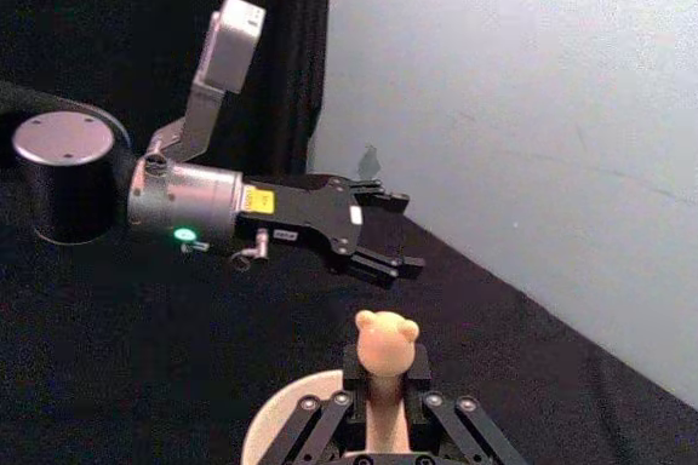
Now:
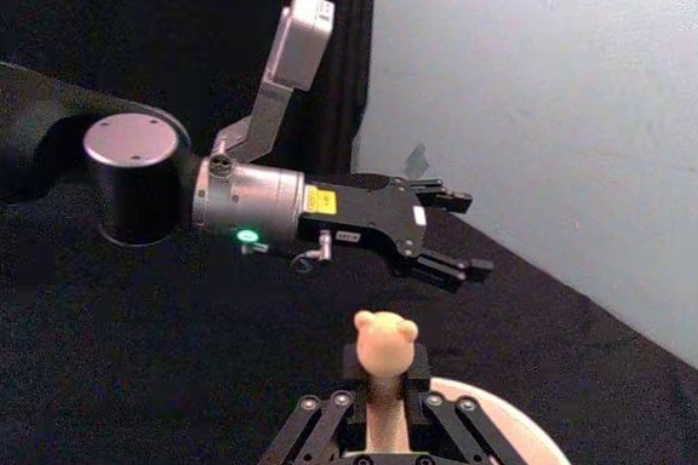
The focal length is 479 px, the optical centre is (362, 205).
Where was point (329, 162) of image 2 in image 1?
[284, 162]
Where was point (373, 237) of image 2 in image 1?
[310, 236]
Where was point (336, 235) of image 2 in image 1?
[273, 234]
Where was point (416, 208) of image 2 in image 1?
[353, 208]
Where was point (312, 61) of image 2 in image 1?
[241, 64]
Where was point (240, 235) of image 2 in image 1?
[177, 234]
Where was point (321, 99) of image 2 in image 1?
[276, 100]
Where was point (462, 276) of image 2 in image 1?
[394, 273]
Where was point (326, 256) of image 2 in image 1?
[262, 254]
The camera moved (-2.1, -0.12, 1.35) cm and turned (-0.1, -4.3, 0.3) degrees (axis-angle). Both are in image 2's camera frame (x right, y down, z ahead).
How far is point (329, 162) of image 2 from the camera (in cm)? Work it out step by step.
In image 1: (284, 162)
Lens distortion: small
With the camera's turn undone = (284, 162) rotated by (0.1, 4.3, -0.3) degrees = (320, 162)
Disparity in x = 320 − 329 = -9 px, too small to triangulate
Depth ≈ 100.3 cm
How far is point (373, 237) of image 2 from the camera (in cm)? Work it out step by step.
In image 1: (310, 236)
Lens distortion: small
With the camera's turn undone = (310, 236) rotated by (0.1, 4.3, -0.3) degrees = (346, 235)
Disparity in x = 346 − 373 = -27 px
Pixels from centre = 346 − 362 = -16 px
Depth = (focal length × move right − pixels from centre × move ahead) ÷ disparity = (479 × (-2.1) − (-16) × 1.35) ÷ (-27) = (-1005.9 − (-21.6)) ÷ (-27) = -984.3 ÷ (-27) = 36.5 cm
